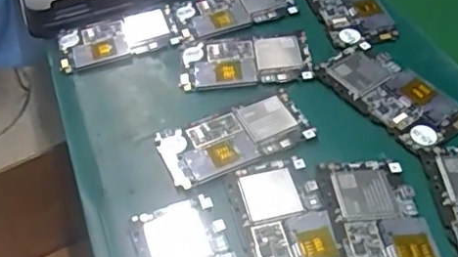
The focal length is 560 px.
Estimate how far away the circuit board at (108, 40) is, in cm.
58.6
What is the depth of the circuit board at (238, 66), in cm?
54.2
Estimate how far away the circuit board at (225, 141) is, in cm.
47.7
